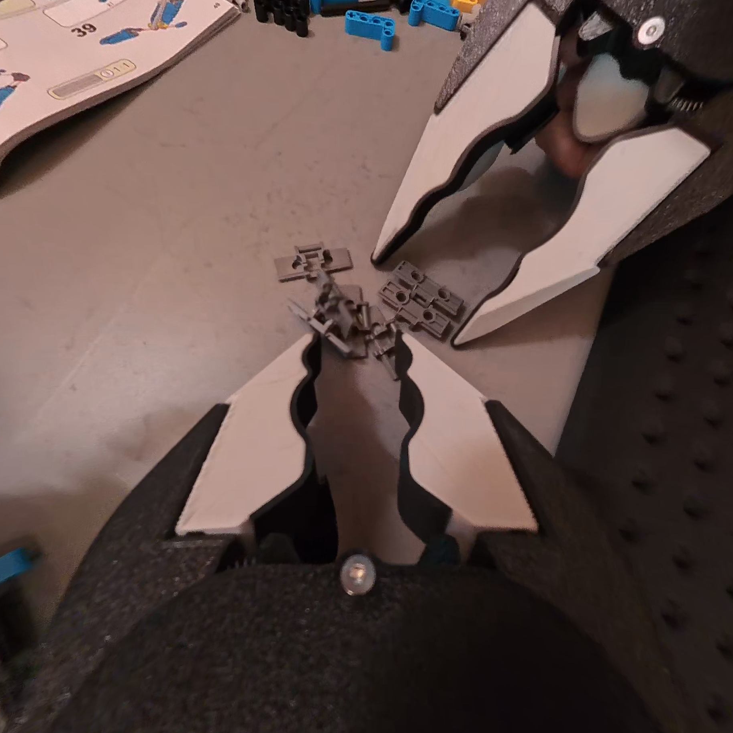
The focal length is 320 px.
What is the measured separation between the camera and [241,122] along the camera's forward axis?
0.182 metres

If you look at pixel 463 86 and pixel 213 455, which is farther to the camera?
pixel 463 86

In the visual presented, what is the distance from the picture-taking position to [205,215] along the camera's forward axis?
167 mm

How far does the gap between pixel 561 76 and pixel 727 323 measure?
0.142 metres

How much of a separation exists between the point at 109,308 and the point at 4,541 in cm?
10.1

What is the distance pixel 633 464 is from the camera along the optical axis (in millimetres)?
141

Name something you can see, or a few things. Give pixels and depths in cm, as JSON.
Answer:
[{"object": "black studded mat", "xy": [665, 439], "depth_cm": 14.5}, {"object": "open instruction booklet", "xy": [81, 63], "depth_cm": 17.1}, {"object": "grey table", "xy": [165, 251], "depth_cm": 16.0}]

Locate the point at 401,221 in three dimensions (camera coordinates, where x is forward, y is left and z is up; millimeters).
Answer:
(147, -16, 67)

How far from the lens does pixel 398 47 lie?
20.9 centimetres

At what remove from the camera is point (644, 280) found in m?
0.171

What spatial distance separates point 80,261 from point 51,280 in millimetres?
15

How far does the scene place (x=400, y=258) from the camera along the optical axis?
17.4 centimetres

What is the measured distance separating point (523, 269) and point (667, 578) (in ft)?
0.447

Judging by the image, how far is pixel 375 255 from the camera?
163 millimetres

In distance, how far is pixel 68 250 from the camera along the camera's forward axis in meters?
0.154

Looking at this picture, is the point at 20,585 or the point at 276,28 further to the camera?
the point at 276,28

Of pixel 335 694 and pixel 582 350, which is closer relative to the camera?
pixel 335 694

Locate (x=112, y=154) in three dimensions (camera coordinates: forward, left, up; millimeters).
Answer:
(168, 133, 112)
